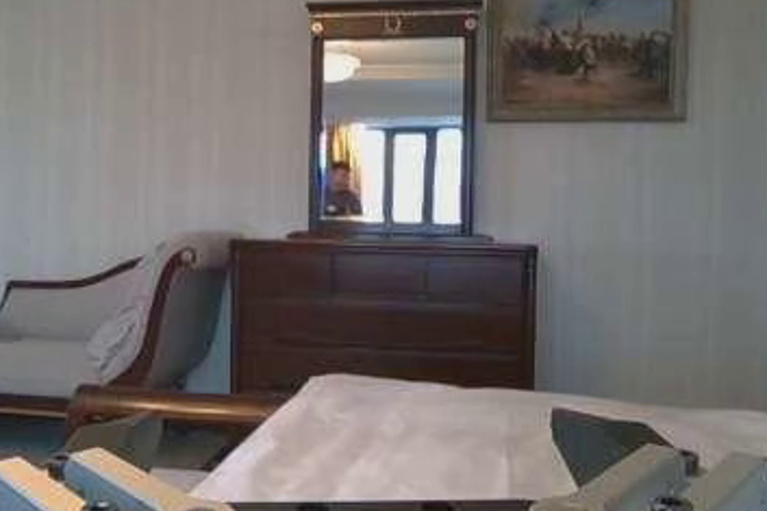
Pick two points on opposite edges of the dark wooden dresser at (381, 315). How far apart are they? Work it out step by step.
True span ≈ 107.4 cm
Edges: (233, 315), (533, 315)
Span in the image = 533 − 233 = 300 px
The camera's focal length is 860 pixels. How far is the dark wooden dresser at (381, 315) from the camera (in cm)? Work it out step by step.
Depth = focal length × true span / span in the image = 860 × 107.4 / 300 = 307.9 cm
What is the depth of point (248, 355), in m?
3.155
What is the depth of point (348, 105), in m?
3.486
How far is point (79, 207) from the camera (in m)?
3.696
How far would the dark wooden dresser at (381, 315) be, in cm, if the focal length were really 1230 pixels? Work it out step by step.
Depth = focal length × true span / span in the image = 1230 × 107.4 / 300 = 440.3 cm
